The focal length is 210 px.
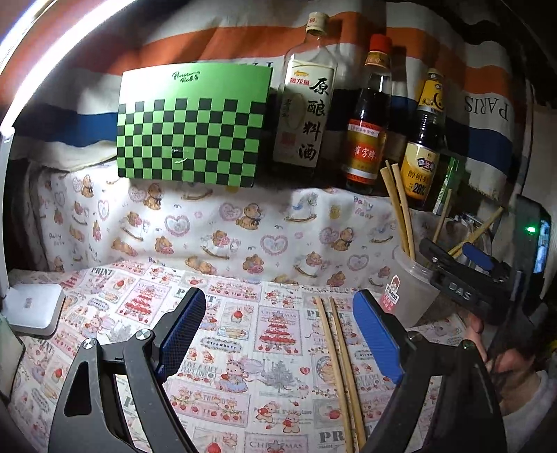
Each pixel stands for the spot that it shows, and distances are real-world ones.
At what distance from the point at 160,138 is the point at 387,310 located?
1.187ft

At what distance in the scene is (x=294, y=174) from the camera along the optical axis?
0.892ft

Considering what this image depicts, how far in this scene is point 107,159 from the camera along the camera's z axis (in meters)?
0.25

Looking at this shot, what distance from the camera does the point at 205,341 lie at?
0.655 feet

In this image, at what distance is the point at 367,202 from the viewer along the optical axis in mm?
264

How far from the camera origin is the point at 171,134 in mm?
187

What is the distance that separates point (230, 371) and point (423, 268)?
245 millimetres

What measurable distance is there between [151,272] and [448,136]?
56.2 cm

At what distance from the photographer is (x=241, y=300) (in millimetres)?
269

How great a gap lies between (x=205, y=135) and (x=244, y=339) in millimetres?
220

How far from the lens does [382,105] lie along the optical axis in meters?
0.23

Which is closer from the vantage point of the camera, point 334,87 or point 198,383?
point 198,383

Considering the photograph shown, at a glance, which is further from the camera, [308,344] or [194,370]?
[308,344]

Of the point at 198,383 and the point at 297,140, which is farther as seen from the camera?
the point at 297,140

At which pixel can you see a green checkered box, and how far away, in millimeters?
(191, 129), 187 millimeters

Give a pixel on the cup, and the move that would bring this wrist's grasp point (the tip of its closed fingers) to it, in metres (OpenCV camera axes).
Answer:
(407, 289), offset (0.170, 0.039, 0.104)

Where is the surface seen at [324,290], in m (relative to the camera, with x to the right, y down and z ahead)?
(0.073, 0.088, 0.313)

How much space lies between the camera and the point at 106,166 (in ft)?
0.78

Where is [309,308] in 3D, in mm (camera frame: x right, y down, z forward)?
(44, 103, 274)
